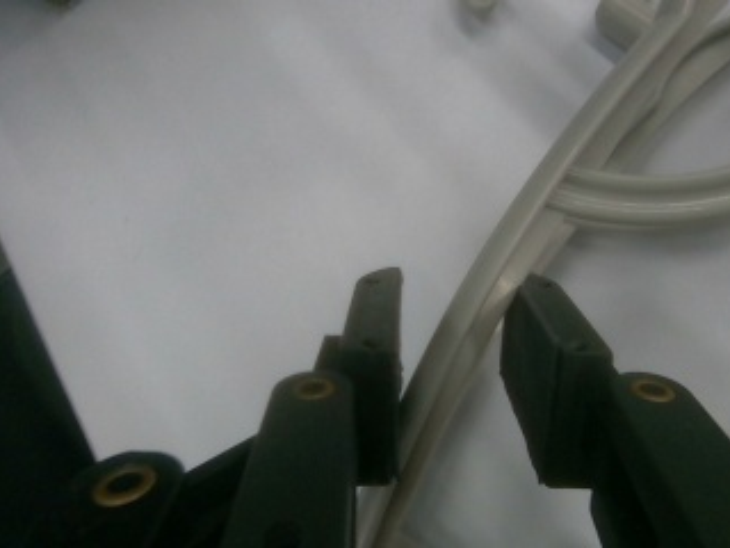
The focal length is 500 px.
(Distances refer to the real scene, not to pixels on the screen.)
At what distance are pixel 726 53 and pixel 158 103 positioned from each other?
0.197 m

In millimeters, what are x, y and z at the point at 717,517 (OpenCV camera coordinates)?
(35, 24, 46)

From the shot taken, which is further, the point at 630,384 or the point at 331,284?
the point at 331,284

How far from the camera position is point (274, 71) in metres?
0.189

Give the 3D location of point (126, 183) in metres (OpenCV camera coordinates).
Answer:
(-0.089, -0.034, 0.194)

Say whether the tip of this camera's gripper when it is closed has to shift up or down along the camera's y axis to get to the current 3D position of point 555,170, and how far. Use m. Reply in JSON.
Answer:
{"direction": "up", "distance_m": 0.032}

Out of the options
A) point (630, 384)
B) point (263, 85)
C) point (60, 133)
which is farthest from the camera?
point (60, 133)

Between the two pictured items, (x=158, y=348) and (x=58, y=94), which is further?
(x=58, y=94)

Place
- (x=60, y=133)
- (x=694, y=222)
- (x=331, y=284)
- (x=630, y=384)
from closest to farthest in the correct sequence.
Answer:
(x=630, y=384) → (x=694, y=222) → (x=331, y=284) → (x=60, y=133)

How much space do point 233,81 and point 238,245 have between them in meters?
0.067

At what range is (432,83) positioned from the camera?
6.66 inches

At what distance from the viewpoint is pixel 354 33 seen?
0.184 metres

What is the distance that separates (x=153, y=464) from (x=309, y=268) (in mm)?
105

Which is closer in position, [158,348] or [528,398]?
[528,398]

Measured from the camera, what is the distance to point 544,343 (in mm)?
78

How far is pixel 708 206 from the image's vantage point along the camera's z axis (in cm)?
12.0

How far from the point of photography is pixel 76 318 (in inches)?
7.28

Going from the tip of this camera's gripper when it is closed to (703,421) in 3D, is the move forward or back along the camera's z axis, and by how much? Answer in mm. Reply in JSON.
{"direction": "back", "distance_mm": 51}

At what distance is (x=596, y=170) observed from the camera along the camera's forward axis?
0.128m

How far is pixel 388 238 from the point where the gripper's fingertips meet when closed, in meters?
0.052

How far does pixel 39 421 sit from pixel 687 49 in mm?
290

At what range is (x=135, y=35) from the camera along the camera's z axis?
0.697ft

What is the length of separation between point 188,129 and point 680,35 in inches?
6.55

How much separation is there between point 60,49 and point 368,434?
0.750 ft

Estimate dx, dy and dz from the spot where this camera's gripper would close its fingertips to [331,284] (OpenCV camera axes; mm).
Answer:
(-29, -3, 49)

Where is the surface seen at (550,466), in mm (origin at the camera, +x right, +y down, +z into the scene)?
(29, 30, 75)

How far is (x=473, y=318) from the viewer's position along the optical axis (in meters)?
0.101
